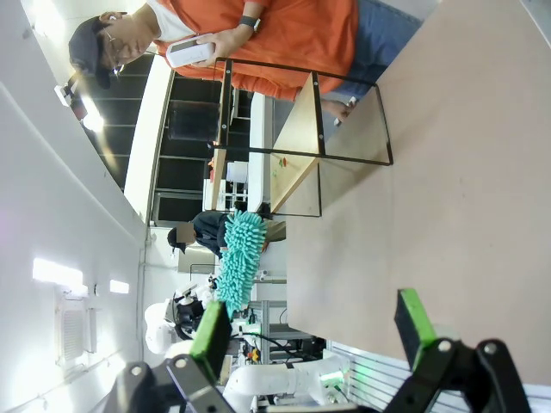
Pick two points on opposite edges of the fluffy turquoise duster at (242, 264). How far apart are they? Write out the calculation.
Physical size ≈ 8.5 cm
Edges: (223, 262), (257, 267)
Apparent size = √((257 − 223)² + (267 − 262)²) = 34 px
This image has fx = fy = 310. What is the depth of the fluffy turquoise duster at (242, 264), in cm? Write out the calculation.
Distance from the camera = focal length × physical size ÷ apparent size = 310 × 8.5 ÷ 34 = 77.5 cm
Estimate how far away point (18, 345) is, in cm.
171.9
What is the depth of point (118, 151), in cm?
493.3
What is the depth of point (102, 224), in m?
3.723
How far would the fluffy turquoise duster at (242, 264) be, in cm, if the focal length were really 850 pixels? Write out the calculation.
Distance from the camera = focal length × physical size ÷ apparent size = 850 × 8.5 ÷ 34 = 212.5 cm
